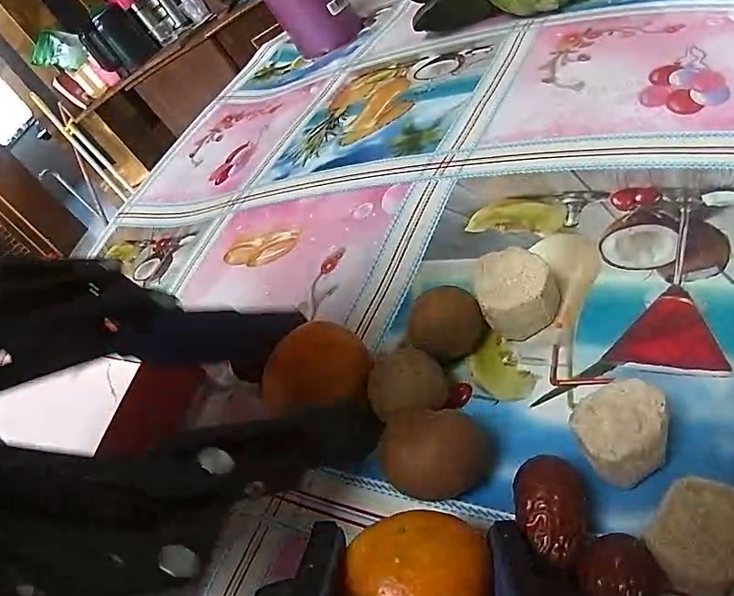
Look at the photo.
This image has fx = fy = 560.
[INFO] the point at [35, 115] z distance from camera: 1900 mm
[INFO] true distance the point at [52, 170] to the point at [253, 42]: 3055 mm
[INFO] farther one between the point at [416, 591] and the point at [676, 265]: The point at [676, 265]
[INFO] deeper object, the point at [52, 170] vs the point at [582, 212]: The point at [52, 170]
[INFO] camera range to the point at [253, 42]: 1364 mm
[INFO] camera range to the point at [732, 405]: 109 mm
[INFO] the point at [732, 405] to the point at [35, 115] dist: 2435 mm
[INFO] est. distance the point at [676, 265] to the point at [582, 212]: 40 mm
